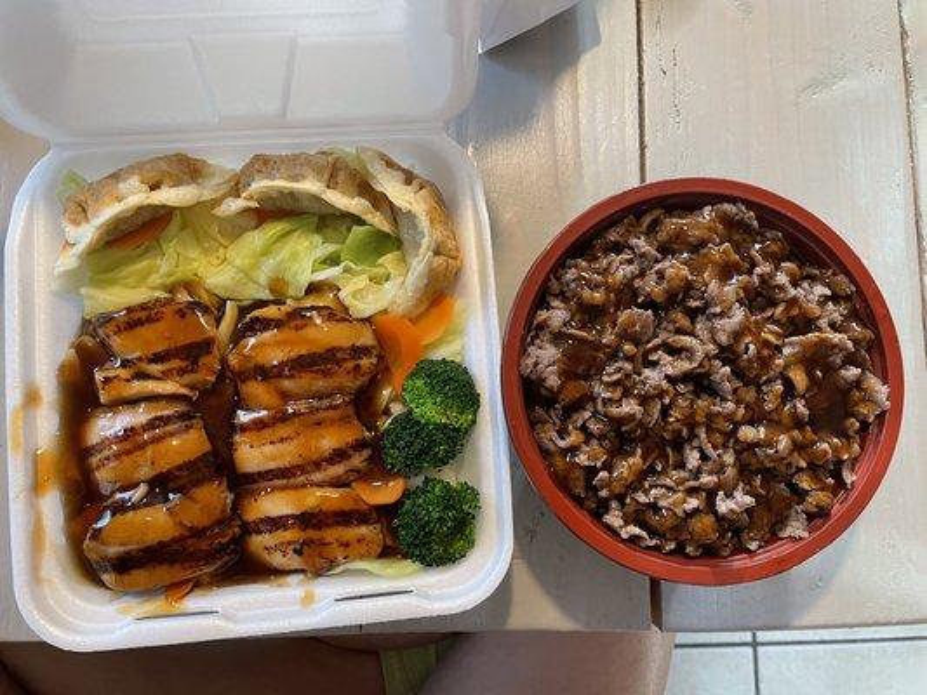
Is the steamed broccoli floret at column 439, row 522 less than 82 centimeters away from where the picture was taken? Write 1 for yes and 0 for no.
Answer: 1
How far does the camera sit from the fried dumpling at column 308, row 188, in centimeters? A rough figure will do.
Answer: 67 centimeters.
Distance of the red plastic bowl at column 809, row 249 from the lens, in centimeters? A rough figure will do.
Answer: 65 centimeters.
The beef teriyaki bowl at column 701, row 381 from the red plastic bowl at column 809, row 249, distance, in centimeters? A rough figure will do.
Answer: 8 centimeters.
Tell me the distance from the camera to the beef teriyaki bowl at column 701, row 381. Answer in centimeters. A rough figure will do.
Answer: 64 centimeters.
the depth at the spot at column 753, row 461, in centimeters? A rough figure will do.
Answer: 63 centimeters.
